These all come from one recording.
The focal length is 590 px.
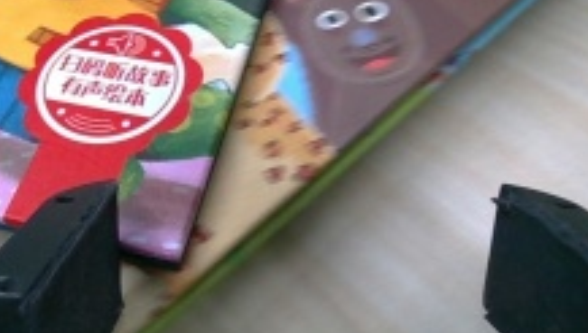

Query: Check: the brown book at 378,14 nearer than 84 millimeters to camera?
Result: no
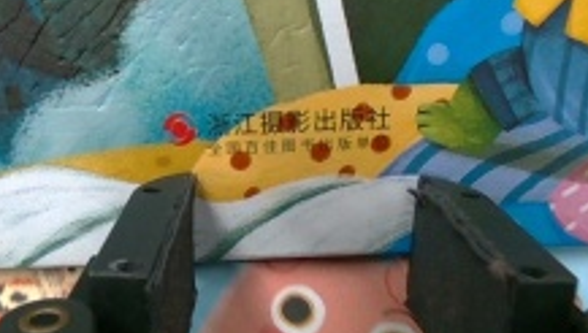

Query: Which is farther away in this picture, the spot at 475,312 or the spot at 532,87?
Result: spot at 532,87
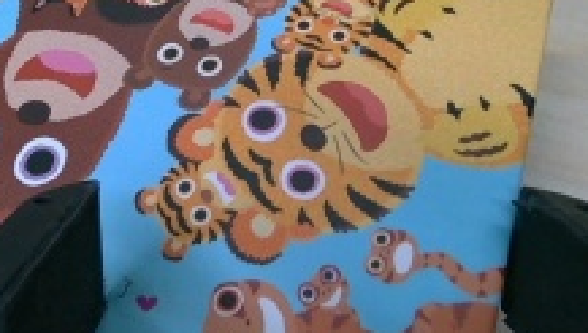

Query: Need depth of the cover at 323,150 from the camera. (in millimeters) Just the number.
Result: 101
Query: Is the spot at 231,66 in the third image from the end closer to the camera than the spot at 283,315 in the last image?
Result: no
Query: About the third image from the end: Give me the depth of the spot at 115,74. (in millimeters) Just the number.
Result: 113
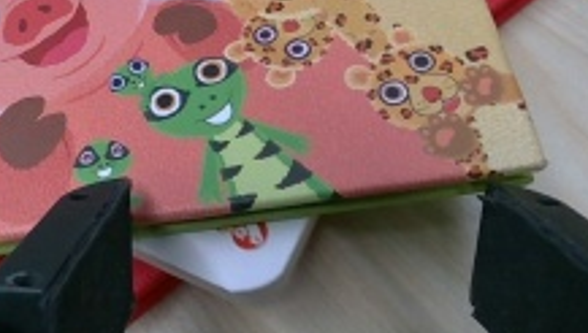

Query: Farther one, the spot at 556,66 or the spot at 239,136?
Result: spot at 556,66
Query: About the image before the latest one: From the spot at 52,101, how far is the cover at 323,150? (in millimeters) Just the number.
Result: 56
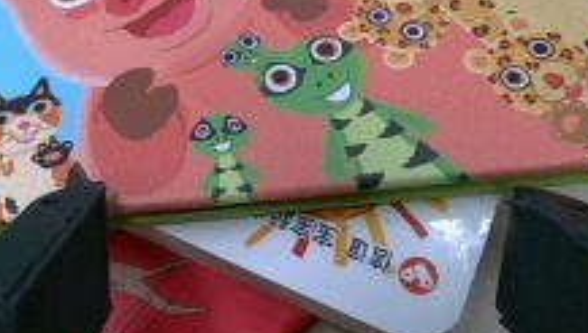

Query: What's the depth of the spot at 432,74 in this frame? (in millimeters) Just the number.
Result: 104
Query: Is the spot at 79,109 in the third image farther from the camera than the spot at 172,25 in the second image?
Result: yes
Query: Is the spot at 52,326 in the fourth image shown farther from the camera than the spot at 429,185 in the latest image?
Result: no
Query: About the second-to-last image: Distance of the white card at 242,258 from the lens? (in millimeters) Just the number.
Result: 95
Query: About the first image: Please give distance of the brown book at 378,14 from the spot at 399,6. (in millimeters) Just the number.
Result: 6
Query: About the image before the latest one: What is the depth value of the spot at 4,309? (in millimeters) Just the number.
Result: 61
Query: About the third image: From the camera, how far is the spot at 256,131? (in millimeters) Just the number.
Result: 104
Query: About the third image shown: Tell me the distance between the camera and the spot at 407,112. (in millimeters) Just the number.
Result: 104
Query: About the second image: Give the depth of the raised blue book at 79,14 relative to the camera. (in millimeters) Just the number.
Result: 89
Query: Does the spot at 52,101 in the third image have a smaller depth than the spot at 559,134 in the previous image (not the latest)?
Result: yes
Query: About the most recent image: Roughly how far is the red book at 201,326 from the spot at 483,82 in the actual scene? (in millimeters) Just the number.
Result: 66
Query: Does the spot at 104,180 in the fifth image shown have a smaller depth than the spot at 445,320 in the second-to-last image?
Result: yes
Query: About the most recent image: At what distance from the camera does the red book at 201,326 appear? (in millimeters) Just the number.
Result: 109
